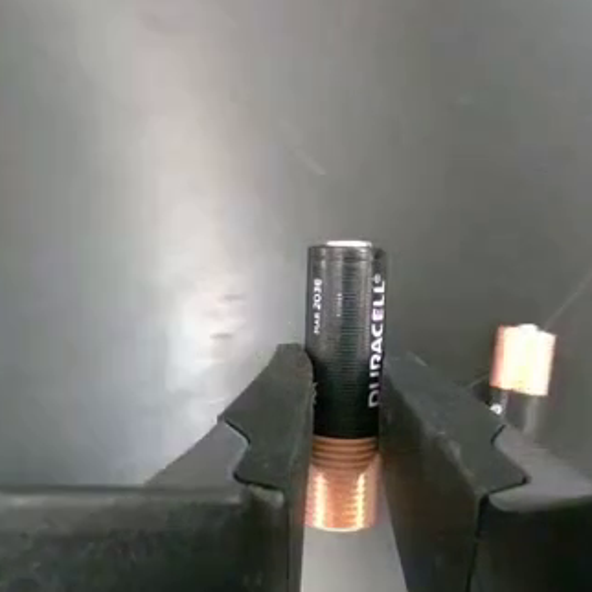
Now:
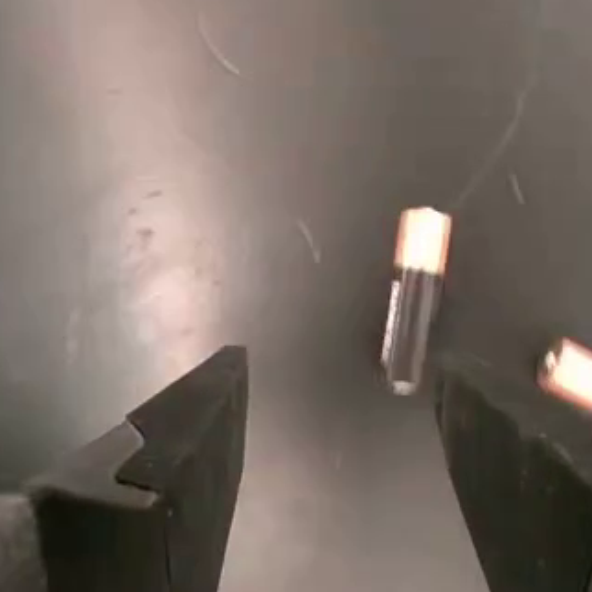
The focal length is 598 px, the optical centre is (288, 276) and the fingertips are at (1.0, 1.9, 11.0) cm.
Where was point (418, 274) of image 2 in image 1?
[519, 396]
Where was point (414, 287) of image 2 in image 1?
[515, 408]
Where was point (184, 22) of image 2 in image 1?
[267, 124]
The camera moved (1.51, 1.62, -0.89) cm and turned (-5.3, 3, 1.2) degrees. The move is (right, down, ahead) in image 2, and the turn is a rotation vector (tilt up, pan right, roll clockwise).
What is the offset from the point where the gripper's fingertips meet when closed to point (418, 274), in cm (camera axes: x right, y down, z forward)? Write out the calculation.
Match in image 1: (519, 396)
Lens distortion: small
Without the rotation = (519, 396) rotated by (5.3, -3, -1.2) degrees = (483, 333)
Parallax in x = 483 − 418 = 65 px
Pixels from centre = 483 − 288 = 195 px
Depth = (focal length × move right − pixels from centre × move ahead) ÷ parallax = (598 × 1.51 − 195 × (-0.89)) ÷ 65 = (902.98 − (-173.55)) ÷ 65 = 1076.53 ÷ 65 = 16.6 cm
Right of the camera = (x − centre x) × depth ÷ focal length = (418 − 288) × 16.6 ÷ 598 = 3.6 cm
Down from the camera = (y − centre y) × depth ÷ focal length = (274 − 276) × 16.6 ÷ 598 = -0.1 cm
Offset = (right, down, depth) − fingertips = (3.6, -0.1, 16.6) − (1.0, 1.9, 11.0) = (2.6, -2.0, 5.6) cm
Between the fingers? no
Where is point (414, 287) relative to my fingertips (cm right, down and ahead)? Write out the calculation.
Match in image 1: (515, 408)
Lens distortion: small
Without the rotation = (515, 408) rotated by (5.3, -3, -1.2) degrees = (479, 345)
Parallax in x = 479 − 414 = 65 px
Pixels from centre = 479 − 288 = 191 px
Depth = (focal length × move right − pixels from centre × move ahead) ÷ parallax = (598 × 1.51 − 191 × (-0.89)) ÷ 65 = (902.98 − (-169.99)) ÷ 65 = 1072.97 ÷ 65 = 16.5 cm
Right of the camera = (x − centre x) × depth ÷ focal length = (414 − 288) × 16.5 ÷ 598 = 3.5 cm
Down from the camera = (y − centre y) × depth ÷ focal length = (287 − 276) × 16.5 ÷ 598 = 0.3 cm
Offset = (right, down, depth) − fingertips = (3.5, 0.3, 16.5) − (1.0, 1.9, 11.0) = (2.5, -1.6, 5.5) cm
Between the fingers? no
